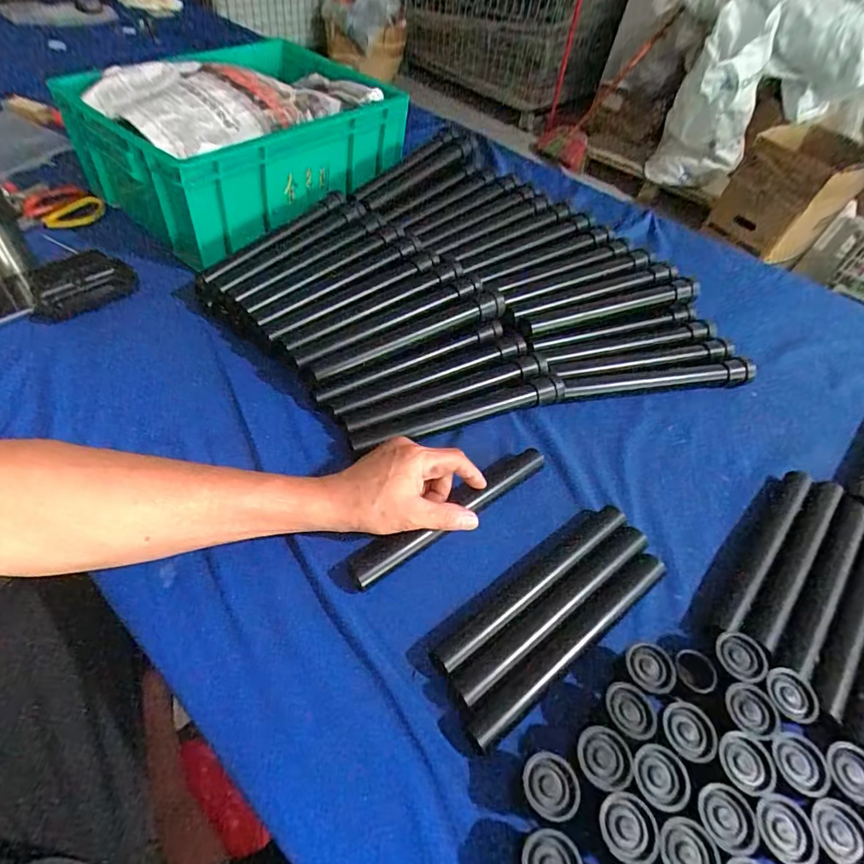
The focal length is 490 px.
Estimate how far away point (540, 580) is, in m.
0.40
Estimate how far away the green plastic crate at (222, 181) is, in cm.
70.0
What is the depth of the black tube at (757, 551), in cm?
44.7
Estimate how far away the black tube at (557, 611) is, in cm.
40.4
